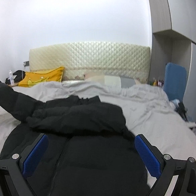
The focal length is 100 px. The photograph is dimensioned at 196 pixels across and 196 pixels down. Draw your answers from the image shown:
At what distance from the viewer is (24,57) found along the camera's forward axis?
4.384 feet

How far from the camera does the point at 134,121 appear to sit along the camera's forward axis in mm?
553

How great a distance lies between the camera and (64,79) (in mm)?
1367

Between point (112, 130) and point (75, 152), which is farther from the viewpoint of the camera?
point (112, 130)

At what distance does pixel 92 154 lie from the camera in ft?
1.002

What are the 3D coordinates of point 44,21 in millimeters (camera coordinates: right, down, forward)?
(-774, -1193, 1107)

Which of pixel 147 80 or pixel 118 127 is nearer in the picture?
pixel 118 127

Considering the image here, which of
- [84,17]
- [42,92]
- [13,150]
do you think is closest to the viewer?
[13,150]

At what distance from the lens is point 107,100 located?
2.544ft

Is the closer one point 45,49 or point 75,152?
point 75,152

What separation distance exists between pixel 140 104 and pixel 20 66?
1.914 meters

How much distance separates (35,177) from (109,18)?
1.653 meters

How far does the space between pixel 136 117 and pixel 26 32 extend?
1.926 metres

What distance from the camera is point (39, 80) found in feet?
3.689

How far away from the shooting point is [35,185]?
0.539ft

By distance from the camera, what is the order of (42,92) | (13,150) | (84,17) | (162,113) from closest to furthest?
(13,150)
(162,113)
(42,92)
(84,17)

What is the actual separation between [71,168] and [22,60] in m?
1.860

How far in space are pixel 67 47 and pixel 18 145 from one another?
4.174 ft

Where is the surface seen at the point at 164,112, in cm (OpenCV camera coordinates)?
(47.3, 9.3, 62.4)

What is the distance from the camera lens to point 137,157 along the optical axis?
0.990 feet

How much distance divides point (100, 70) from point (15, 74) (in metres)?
1.461

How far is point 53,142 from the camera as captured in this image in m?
0.336

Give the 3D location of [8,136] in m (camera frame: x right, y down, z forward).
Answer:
(-0.407, 0.172, 0.313)
